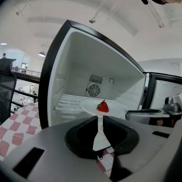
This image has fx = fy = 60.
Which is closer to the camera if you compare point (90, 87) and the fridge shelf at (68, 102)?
fridge shelf at (68, 102)
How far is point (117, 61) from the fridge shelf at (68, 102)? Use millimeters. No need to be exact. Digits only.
230
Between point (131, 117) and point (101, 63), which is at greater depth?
point (101, 63)
